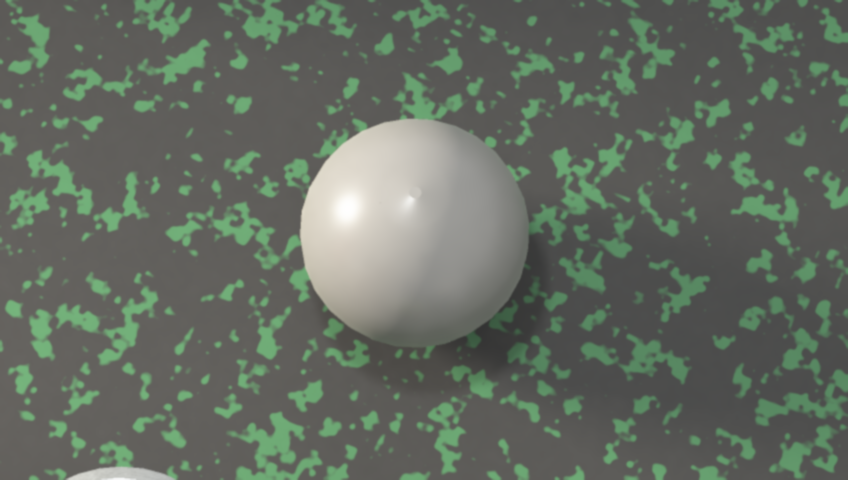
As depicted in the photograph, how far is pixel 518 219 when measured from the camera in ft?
2.094

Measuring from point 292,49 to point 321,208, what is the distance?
100 millimetres

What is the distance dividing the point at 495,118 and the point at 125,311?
141 millimetres

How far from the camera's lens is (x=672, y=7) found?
2.365ft

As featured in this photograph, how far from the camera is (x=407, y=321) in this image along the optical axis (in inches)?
24.80

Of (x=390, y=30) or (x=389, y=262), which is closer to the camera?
(x=389, y=262)

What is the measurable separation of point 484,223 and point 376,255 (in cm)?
3.4

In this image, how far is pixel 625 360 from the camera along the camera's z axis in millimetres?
678

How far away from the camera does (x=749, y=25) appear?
719 mm

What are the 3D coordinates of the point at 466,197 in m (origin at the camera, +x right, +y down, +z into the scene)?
(0.013, -0.013, 0.623)

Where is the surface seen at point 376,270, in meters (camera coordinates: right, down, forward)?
(-0.014, 0.009, 0.621)

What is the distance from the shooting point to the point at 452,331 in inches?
25.12

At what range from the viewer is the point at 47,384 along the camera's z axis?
0.674m

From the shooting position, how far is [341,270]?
627mm

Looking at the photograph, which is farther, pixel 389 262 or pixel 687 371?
pixel 687 371

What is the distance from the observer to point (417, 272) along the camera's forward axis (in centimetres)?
62.0

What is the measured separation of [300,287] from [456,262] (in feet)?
0.270

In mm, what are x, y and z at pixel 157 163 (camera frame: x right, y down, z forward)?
(-90, -26, 700)

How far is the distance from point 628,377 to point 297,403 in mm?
108
